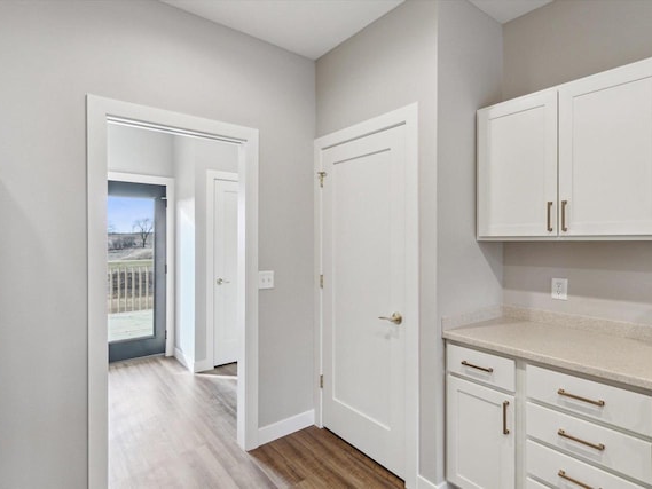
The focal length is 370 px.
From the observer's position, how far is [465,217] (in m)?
2.18

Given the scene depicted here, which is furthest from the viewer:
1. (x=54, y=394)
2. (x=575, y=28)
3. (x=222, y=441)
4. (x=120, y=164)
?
(x=120, y=164)

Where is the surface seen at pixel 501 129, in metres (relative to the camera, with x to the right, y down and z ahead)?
(0.98, -0.64, 2.12)

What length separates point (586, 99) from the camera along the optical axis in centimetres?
181

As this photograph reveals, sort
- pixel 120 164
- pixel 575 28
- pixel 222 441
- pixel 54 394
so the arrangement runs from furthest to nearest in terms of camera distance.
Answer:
1. pixel 120 164
2. pixel 222 441
3. pixel 575 28
4. pixel 54 394

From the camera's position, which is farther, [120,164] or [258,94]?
[120,164]

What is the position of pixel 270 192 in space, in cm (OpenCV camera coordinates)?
(-39, -36, 259)

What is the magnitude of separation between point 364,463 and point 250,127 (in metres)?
2.29

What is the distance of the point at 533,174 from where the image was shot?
2.00 meters

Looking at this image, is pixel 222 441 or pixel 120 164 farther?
pixel 120 164

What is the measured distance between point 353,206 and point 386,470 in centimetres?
166

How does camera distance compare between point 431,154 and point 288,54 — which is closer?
point 431,154

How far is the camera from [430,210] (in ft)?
6.70

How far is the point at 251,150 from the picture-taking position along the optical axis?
2486 mm

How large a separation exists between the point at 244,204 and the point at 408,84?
1.25m

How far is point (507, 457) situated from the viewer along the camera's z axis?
1797 mm

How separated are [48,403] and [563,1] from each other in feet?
11.4

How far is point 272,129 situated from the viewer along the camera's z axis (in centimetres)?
260

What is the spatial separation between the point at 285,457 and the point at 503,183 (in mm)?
2143

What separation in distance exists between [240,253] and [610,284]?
2.17m

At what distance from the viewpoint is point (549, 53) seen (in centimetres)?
223

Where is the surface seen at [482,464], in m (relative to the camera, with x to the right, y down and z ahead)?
(0.78, 1.09, 1.88)

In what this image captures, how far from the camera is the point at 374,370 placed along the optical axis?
240cm
